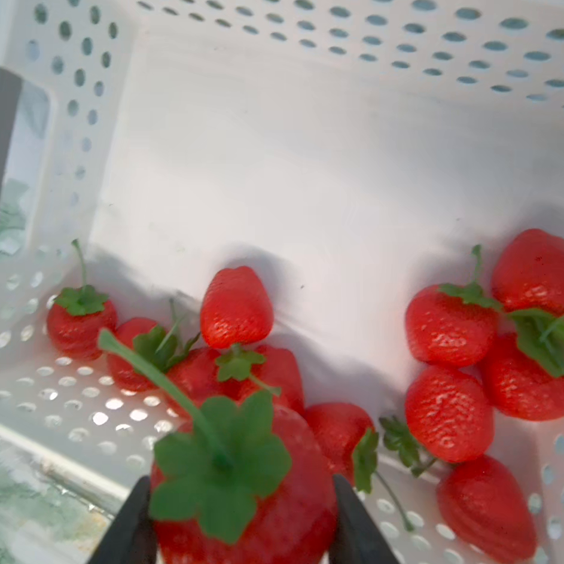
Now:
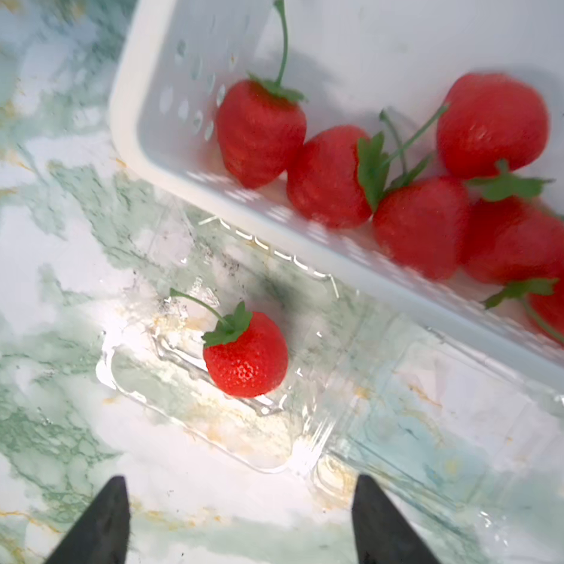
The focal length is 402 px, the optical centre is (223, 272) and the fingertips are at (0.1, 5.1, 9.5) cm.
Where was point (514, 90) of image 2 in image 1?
[237, 292]
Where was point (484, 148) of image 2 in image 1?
[223, 336]
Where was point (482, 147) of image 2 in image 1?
[222, 335]
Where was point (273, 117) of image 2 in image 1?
[82, 323]
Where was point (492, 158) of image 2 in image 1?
[229, 343]
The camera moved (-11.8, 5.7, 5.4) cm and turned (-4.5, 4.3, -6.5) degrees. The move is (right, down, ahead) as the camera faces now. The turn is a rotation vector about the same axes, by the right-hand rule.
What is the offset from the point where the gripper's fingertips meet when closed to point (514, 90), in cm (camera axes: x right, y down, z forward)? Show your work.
Same point in image 1: (237, 292)
Lens distortion: small
Corrected for the turn = (237, 292) rotated by (4.5, -4.3, 6.5) degrees = (206, 260)
Parallax in x = 206 - 514 = -308 px
Pixels from centre = 206 - 223 = -17 px
Depth = (focal length * move right - pixels from centre * move ahead) / parallax = (402 * (-11.8) - (-17) * 5.4) / (-308) = (-4743.6 - (-91.8)) / (-308) = -4651.8 / (-308) = 15.1 cm
Right of the camera ~ 10.9 cm
Down from the camera ~ -6.4 cm
From the fingertips = (right, down, depth) - fingertips = (10.9, -6.4, 15.1) - (0.1, 5.1, 9.5) = (10.8, -11.5, 5.6) cm
Would the fingertips close on that exact spot? no
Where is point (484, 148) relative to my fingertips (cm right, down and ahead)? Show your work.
Same point in image 1: (223, 336)
Lens distortion: small
Corrected for the turn = (223, 336) rotated by (4.5, -4.3, 6.5) degrees = (188, 302)
Parallax in x = 188 - 484 = -296 px
Pixels from centre = 188 - 223 = -35 px
Depth = (focal length * move right - pixels from centre * move ahead) / parallax = (402 * (-11.8) - (-35) * 5.4) / (-296) = (-4743.6 - (-189)) / (-296) = -4554.6 / (-296) = 15.4 cm
Right of the camera ~ 9.9 cm
Down from the camera ~ -4.4 cm
From the fingertips = (right, down, depth) - fingertips = (9.9, -4.4, 15.4) - (0.1, 5.1, 9.5) = (9.8, -9.5, 5.9) cm
Would the fingertips close on that exact spot? no
